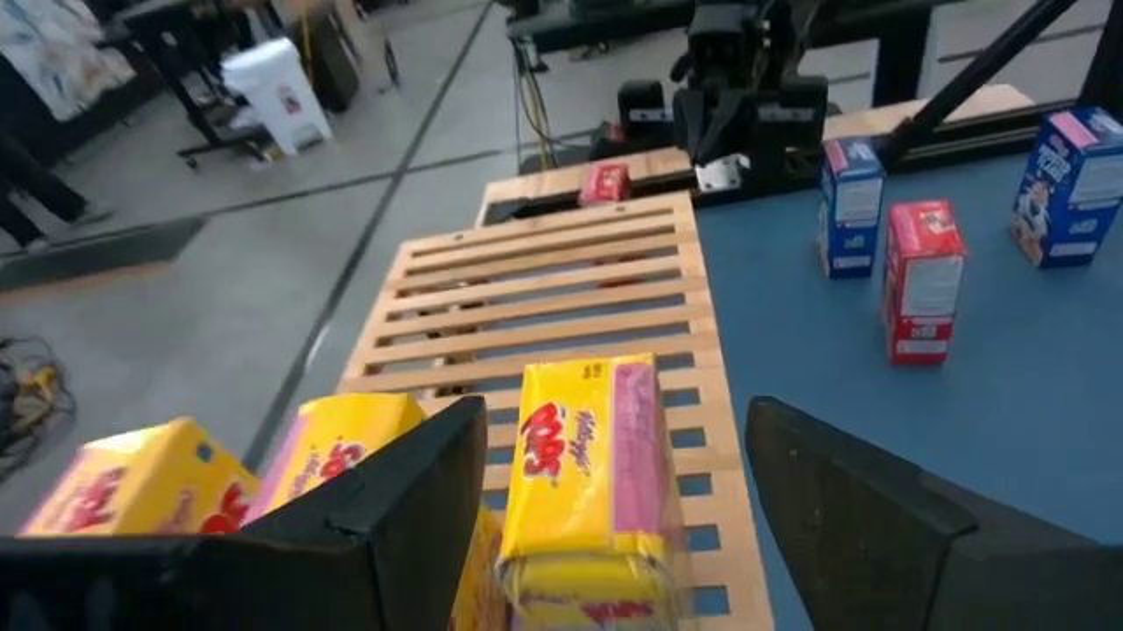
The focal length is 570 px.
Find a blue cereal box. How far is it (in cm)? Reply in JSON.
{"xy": [848, 207], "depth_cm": 51.7}
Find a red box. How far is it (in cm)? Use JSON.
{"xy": [925, 251], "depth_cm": 40.9}
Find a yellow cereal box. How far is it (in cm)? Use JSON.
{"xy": [153, 481], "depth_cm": 18.9}
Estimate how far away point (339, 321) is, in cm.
225.7
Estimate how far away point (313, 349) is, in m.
2.16
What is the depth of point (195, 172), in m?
3.92
